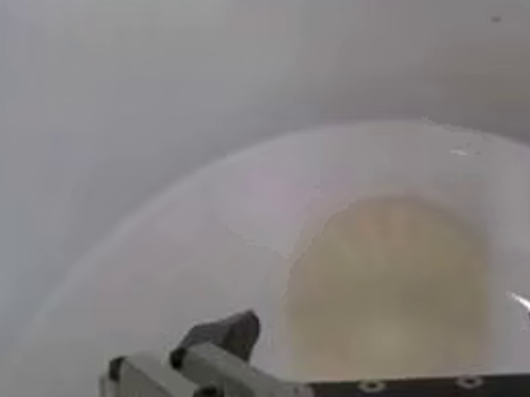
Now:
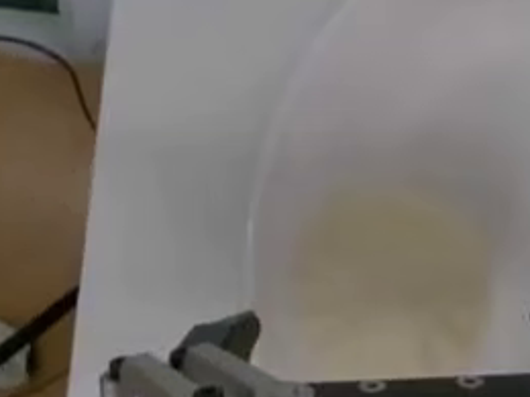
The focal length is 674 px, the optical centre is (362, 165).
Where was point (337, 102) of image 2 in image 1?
[61, 371]
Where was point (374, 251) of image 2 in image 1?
out of view
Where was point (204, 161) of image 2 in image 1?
out of view
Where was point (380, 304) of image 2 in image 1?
out of view
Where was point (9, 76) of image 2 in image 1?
out of view
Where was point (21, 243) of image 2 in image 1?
out of view
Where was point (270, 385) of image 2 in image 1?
on the gripper
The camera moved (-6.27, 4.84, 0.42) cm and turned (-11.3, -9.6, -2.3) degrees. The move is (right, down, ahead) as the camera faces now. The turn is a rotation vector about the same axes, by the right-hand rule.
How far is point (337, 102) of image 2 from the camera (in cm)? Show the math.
Same point in image 1: (61, 371)
Lens distortion: small
Corrected for the turn = (61, 371) rotated by (11.3, 9.6, 2.3) degrees = (192, 216)
Shift in x = 192 - 337 = -145 px
Pixels from centre = 192 - 362 = -170 px
Depth = (focal length × move right - pixels from centre × move ahead) / shift = (674 × (-6.27) - (-170) × 0.42) / (-145) = (-4225.98 - (-71.4)) / (-145) = -4154.58 / (-145) = 28.7 cm
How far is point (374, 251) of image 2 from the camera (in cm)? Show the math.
Same point in image 1: out of view, so can't triangulate
Estimated depth ≈ 28.7 cm
